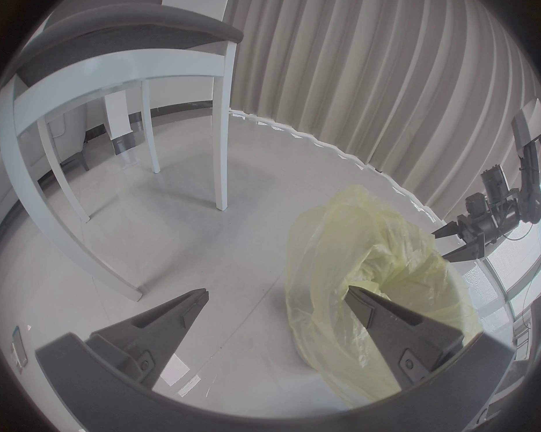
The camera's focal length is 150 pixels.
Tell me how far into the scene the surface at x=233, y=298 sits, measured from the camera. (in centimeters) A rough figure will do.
It's 29 cm away.
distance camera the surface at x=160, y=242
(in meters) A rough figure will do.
About 0.34 m from the camera.
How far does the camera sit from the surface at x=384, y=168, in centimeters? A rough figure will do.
The surface at x=384, y=168 sits about 101 cm away.
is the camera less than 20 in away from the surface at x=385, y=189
Nope
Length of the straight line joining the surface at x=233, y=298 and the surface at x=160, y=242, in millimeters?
It comes to 242 mm.
